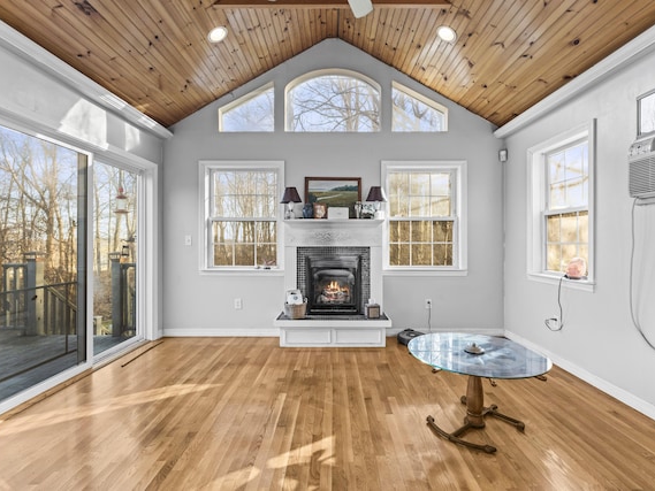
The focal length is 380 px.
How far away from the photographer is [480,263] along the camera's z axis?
15.1 ft

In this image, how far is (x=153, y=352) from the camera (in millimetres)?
4085

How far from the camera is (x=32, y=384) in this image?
9.65ft

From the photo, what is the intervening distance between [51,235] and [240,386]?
194 cm

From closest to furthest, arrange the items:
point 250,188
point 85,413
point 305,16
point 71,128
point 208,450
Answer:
point 208,450, point 85,413, point 71,128, point 305,16, point 250,188

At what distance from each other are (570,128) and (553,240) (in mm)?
1108

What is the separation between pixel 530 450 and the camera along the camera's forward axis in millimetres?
2103

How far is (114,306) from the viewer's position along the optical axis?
4059 mm

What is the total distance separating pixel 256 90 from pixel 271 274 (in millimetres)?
2284

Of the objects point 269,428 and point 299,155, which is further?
point 299,155

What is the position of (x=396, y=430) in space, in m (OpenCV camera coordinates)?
(0.43, 1.14, 2.35)

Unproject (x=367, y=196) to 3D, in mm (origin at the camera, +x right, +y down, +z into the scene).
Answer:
(482, -587, 4522)

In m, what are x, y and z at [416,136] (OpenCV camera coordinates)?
(1.08, -1.33, 4.62)

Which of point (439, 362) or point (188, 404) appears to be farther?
point (188, 404)

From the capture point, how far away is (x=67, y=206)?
329 cm

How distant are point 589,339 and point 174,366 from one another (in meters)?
3.65

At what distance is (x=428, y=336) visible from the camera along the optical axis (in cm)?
280

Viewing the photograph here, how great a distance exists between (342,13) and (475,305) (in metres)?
3.65

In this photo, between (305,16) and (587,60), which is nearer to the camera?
(587,60)

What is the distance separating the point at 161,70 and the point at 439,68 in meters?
2.82

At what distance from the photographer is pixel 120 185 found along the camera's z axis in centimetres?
414

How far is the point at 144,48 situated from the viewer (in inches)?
128

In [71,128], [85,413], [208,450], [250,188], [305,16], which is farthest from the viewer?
[250,188]
